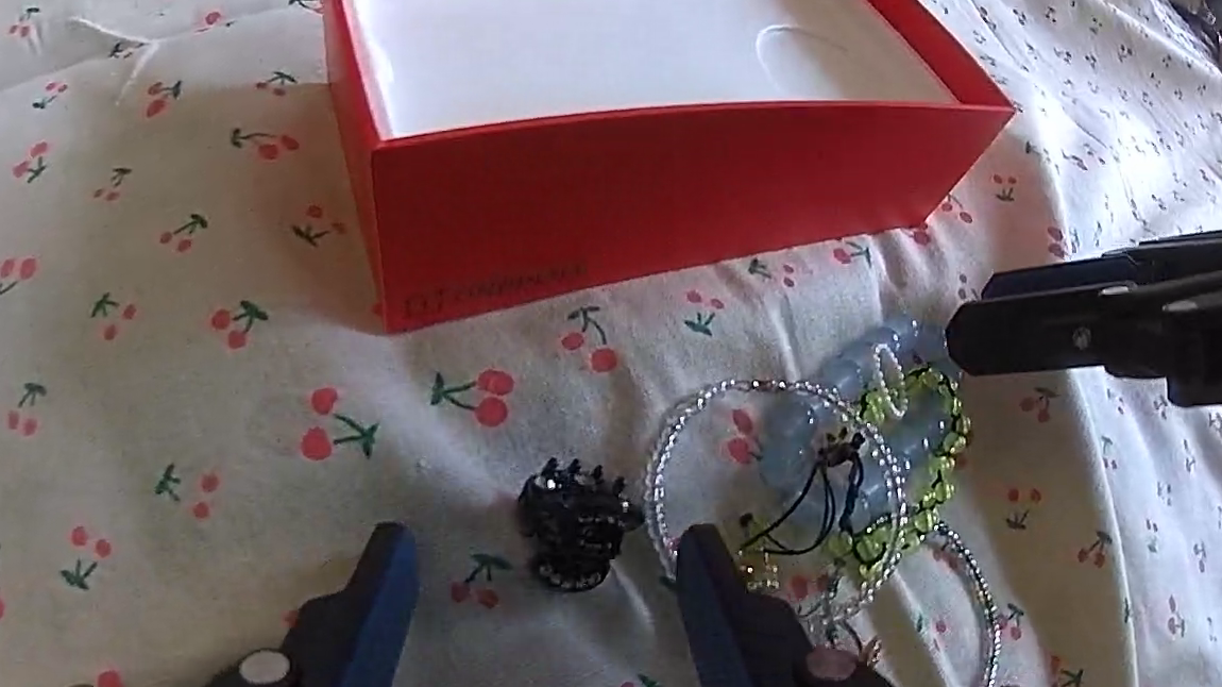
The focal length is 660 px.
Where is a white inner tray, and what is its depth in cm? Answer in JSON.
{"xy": [465, 37], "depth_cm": 13.9}
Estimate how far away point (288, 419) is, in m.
0.123
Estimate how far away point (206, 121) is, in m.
0.150
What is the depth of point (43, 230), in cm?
13.1
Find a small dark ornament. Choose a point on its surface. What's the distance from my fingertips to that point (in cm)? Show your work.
Where the fingertips would meet: pixel (541, 550), depth ≈ 13.1 cm
Small dark ornament: pixel (578, 517), depth ≈ 12.5 cm
Forward = object depth − fingertip depth = 12.5 − 13.1 = -0.6 cm
Right of the fingertips ≈ 0.7 cm
Down from the fingertips ≈ -0.8 cm
Straight-line distance = √(forward² + right² + down²) = √((-0.6)² + 0.7² + (-0.8)²) = 1.2 cm
